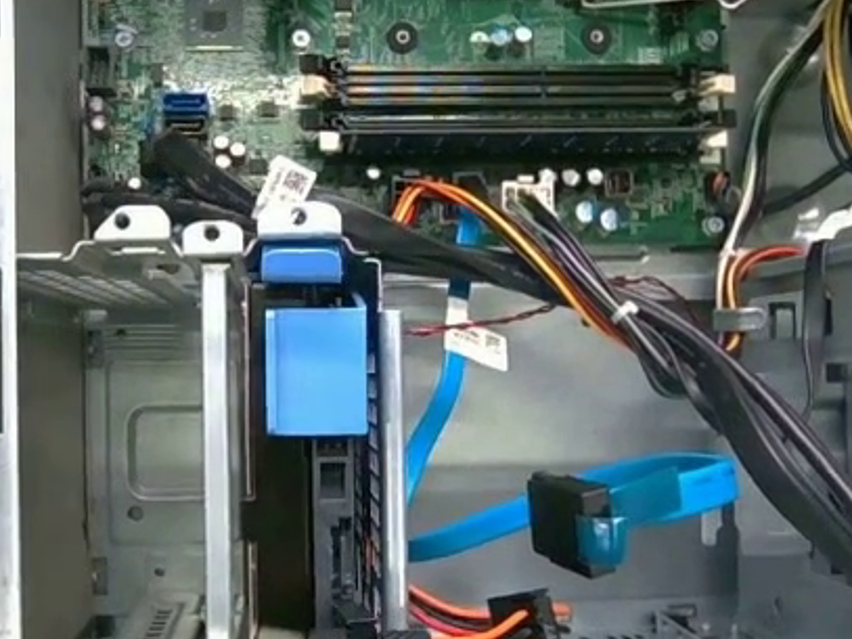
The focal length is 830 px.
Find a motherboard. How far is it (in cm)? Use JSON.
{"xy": [365, 9], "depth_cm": 31.5}
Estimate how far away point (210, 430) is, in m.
0.172
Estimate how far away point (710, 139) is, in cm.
29.6
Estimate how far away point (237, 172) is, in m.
0.311
